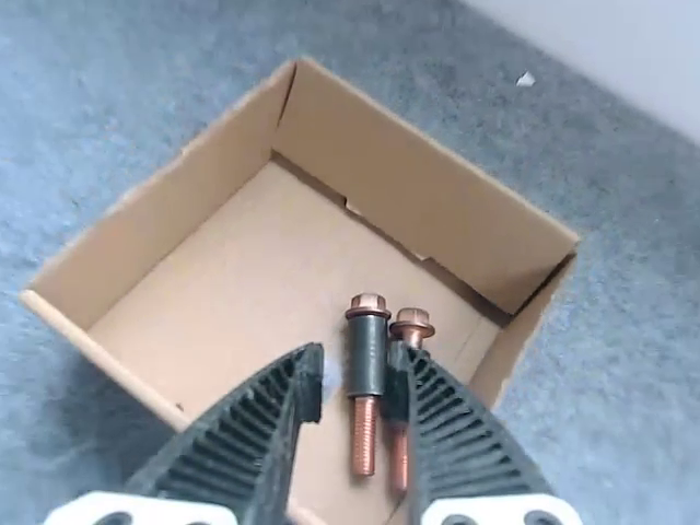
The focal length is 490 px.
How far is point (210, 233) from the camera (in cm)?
24.0
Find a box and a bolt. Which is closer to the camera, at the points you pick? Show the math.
Box: at (310, 199), depth ≈ 25.6 cm
Bolt: at (368, 314), depth ≈ 21.5 cm
Depths: 21.5 < 25.6
Answer: bolt
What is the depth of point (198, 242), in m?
0.238
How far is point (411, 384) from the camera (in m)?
0.108
